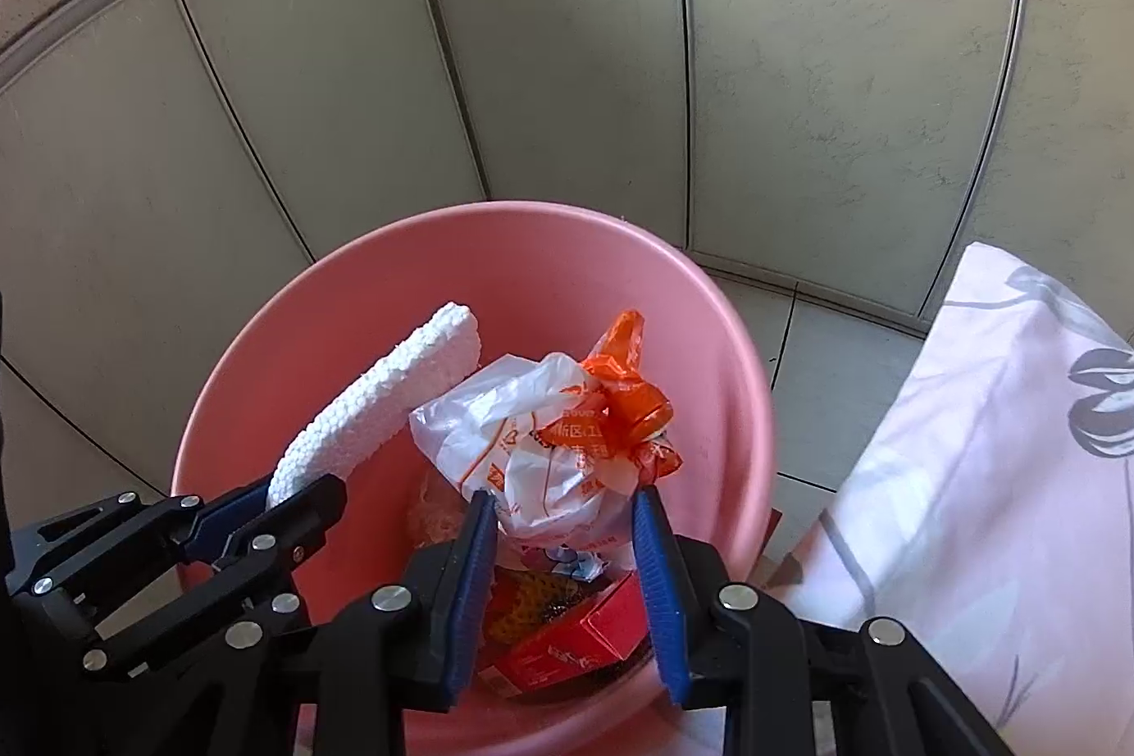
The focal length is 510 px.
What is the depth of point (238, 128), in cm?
42.8
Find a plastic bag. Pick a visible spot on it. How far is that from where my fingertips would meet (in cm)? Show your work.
Where the fingertips would meet: at (567, 512), depth: about 12.9 cm
Plastic bag: at (563, 438), depth: about 11.6 cm
Ahead = object depth - fingertip depth = 11.6 - 12.9 = -1.3 cm
Right of the fingertips: about -0.1 cm
Down from the fingertips: about -2.2 cm
Total distance = sqrt(ahead^2 + right^2 + down^2) = sqrt((-1.3)^2 + (-0.1)^2 + (-2.2)^2) = 2.6 cm
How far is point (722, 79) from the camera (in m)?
0.536
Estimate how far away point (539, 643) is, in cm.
21.1
